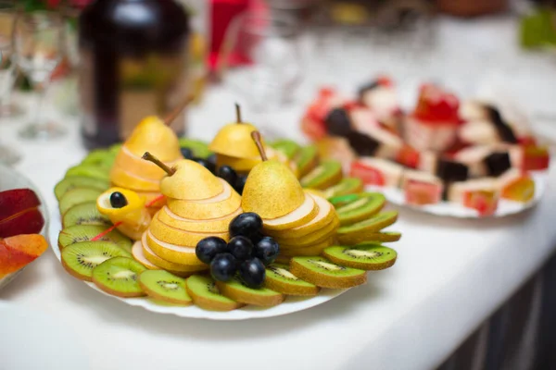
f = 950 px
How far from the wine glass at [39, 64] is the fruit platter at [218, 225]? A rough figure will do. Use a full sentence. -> A string stretched from the fruit platter at [218, 225] to the wine glass at [39, 64] would measure 385 millimeters.
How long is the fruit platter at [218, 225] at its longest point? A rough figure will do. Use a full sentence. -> The longest side of the fruit platter at [218, 225] is approximately 282 millimeters.
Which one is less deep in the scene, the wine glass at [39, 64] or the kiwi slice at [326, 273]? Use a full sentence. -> Checking the wine glass at [39, 64] against the kiwi slice at [326, 273], the one with less depth is the kiwi slice.
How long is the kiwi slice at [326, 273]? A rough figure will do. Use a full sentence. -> The true length of the kiwi slice at [326, 273], not its pixel size, is 62 millimeters.
